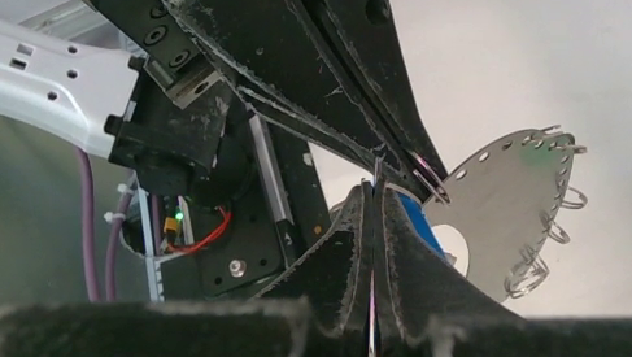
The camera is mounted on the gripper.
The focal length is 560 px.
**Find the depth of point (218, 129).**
0.413 metres

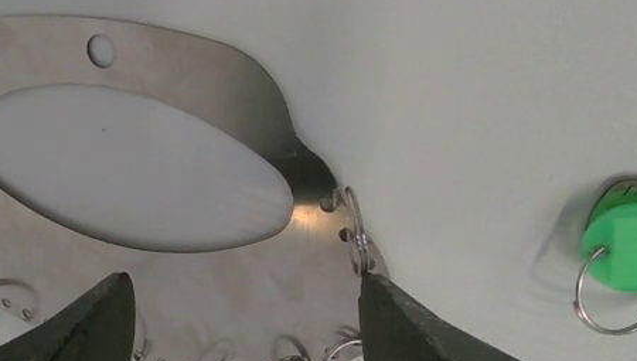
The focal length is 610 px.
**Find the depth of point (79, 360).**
0.097 metres

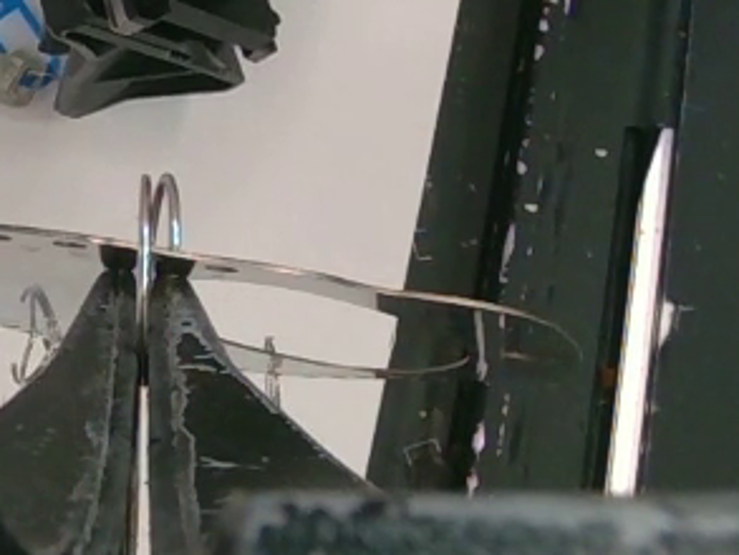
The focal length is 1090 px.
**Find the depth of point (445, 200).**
0.456 metres

